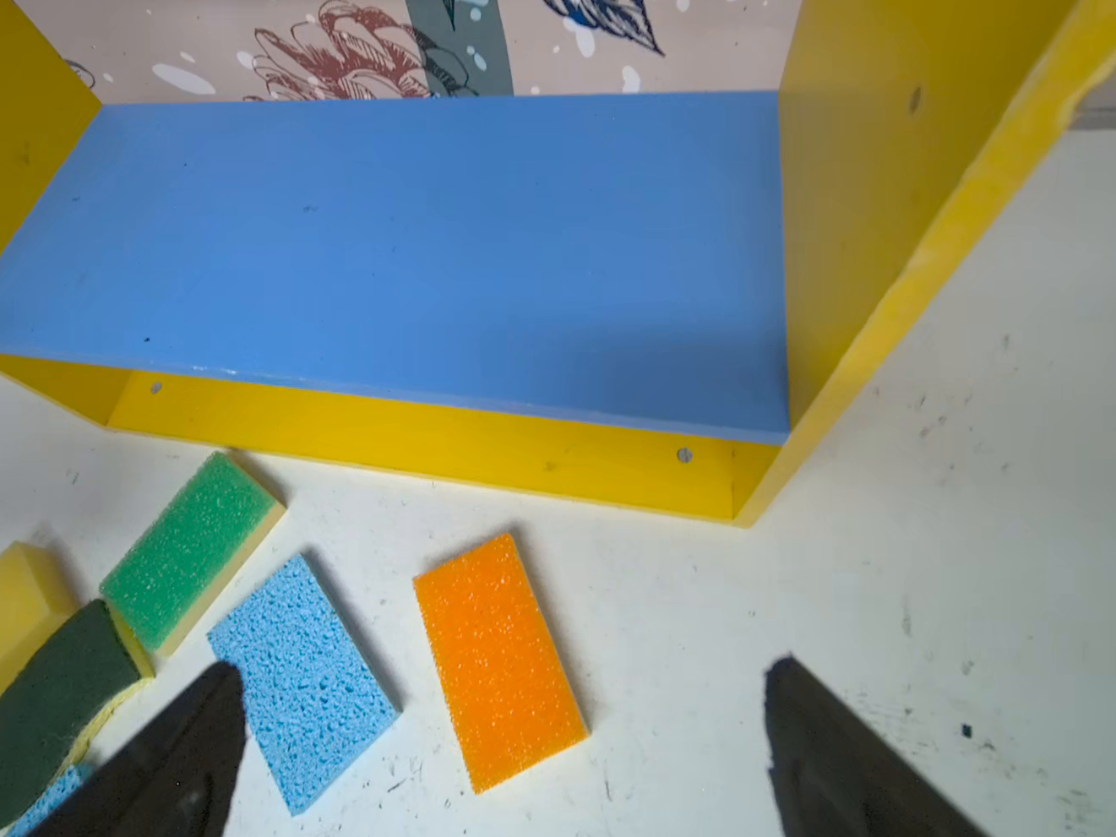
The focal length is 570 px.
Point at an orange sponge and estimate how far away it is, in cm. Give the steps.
Location: (496, 658)
Endpoints: (441, 683), (553, 640)
Size in the image = √((553 - 441)² + (683 - 640)²) = 120 px
Real size ≈ 7.0 cm
Distance = focal length × real size / size in the image = 570 × 7.0 / 120 = 33.2 cm
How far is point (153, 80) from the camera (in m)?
0.631
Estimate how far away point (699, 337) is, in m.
0.266
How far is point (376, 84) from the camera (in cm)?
58.6
